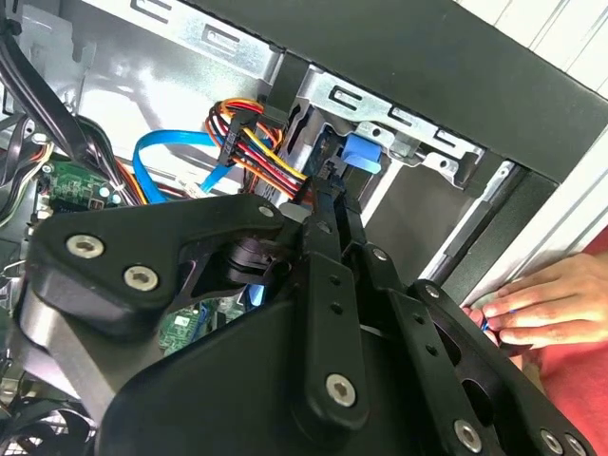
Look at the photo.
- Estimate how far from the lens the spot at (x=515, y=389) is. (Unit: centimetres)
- 8.6 centimetres
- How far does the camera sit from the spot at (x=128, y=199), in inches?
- 9.9 inches
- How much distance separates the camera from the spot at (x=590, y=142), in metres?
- 0.156 metres
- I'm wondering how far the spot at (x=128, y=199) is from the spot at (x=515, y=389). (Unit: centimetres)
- 23.9 centimetres
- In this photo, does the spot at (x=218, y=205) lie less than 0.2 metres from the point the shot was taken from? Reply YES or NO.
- YES
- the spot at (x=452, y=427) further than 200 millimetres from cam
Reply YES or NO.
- NO
